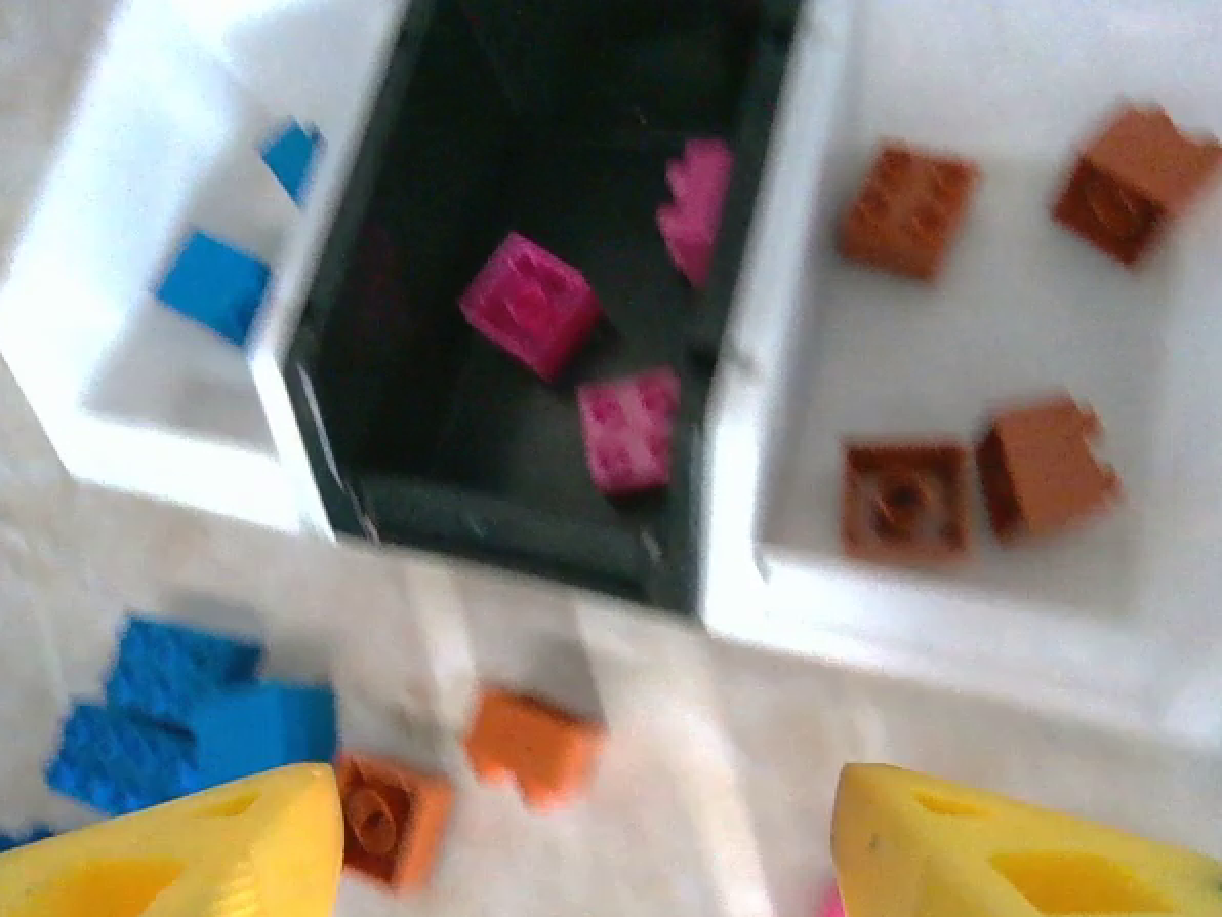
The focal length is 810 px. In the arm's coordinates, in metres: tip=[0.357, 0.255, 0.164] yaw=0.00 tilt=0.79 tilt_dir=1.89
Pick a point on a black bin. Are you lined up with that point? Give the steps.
Black bin: pixel (503, 538)
Where the gripper would land, going straight down: (745, 764)
Offset right in the image ~ -0.061 m
Offset up in the image ~ 0.063 m
Image right, in the arm's axes = (cos(yaw), sin(yaw)) = (cos(0.00), sin(0.00)) = (1.000, 0.000)
Image up, in the arm's axes = (-sin(yaw), cos(yaw)) = (0.000, 1.000)
Move = offset right * image right + offset up * image up = -0.061 * (1.000, 0.000) + 0.063 * (0.000, 1.000) = (-0.061, 0.063) m
Goal = tip + move = (0.357, 0.255) + (-0.061, 0.063) = (0.296, 0.318) m
Distance to move = sqrt((-0.061)**2 + 0.063**2) = 0.088 m
Lined up (within 0.02 m)? 0.088 >= 0.02, so no
